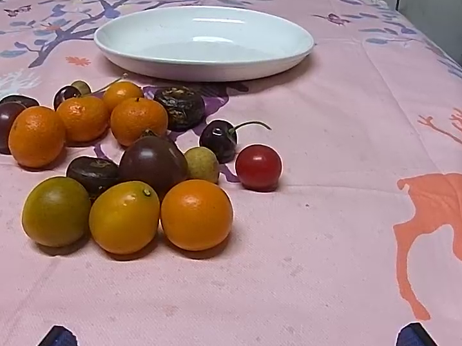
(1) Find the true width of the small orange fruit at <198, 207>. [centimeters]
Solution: 3.7
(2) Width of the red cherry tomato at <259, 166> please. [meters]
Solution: 0.029
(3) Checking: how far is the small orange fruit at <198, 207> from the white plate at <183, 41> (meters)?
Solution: 0.359
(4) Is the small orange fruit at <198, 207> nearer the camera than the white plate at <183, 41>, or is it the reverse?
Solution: small orange fruit
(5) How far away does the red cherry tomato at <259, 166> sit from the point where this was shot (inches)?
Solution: 9.7
